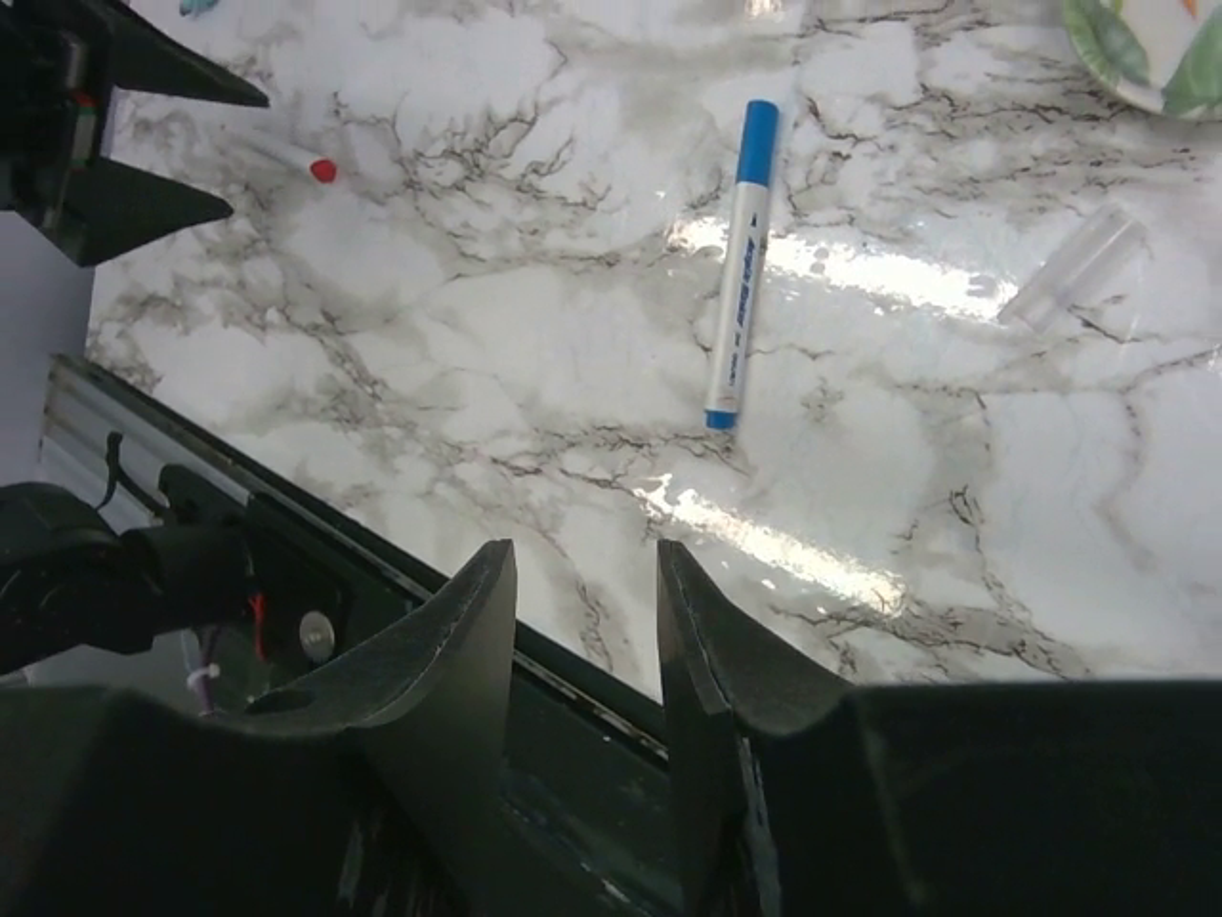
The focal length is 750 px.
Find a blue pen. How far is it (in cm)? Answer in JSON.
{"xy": [749, 224], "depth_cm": 28.0}
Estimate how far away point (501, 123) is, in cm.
35.1
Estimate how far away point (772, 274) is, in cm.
28.5
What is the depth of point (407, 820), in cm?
6.9
